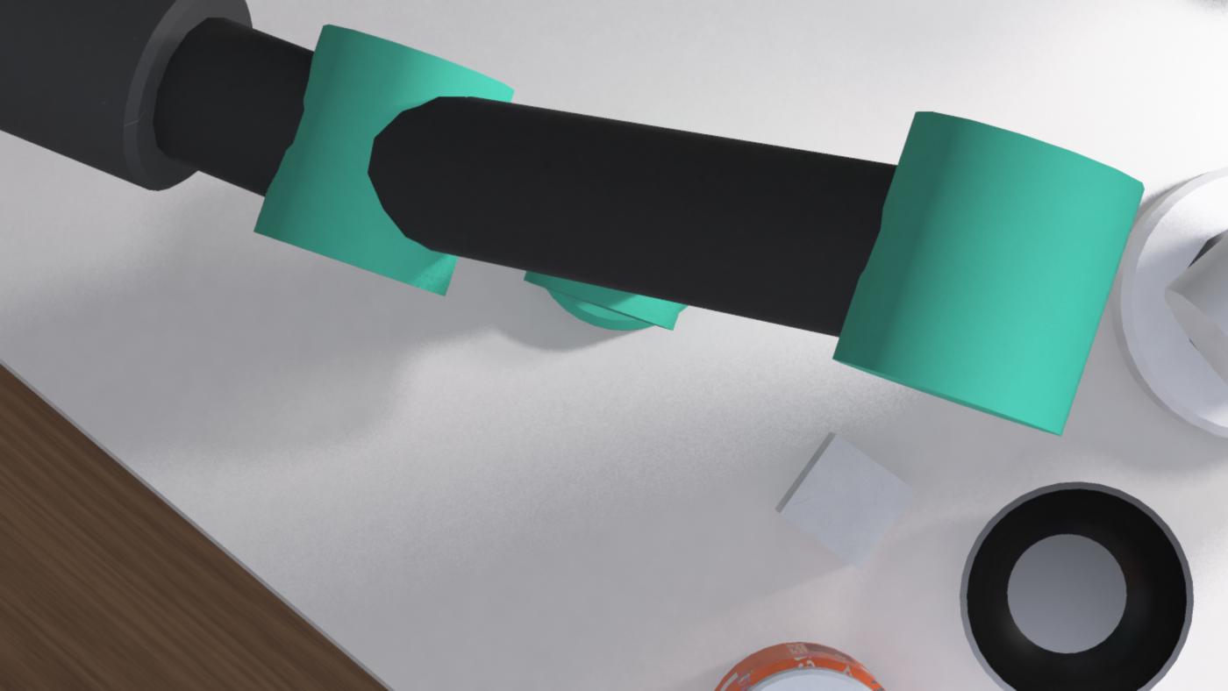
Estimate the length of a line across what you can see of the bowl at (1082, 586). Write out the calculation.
Physical size ≈ 9.9 cm
Edges: (960, 586), (1192, 586)
Apparent size = 1192 - 960 = 232 px
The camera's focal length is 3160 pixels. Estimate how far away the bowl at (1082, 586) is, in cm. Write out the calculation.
Distance = focal length · physical size / apparent size = 3160 · 9.9 / 232 = 134.8 cm
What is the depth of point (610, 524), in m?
1.384
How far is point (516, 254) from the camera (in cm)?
92.2
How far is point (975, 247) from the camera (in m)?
0.792
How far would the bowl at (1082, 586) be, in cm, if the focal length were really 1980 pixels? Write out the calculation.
Distance = focal length · physical size / apparent size = 1980 · 9.9 / 232 = 84.5 cm
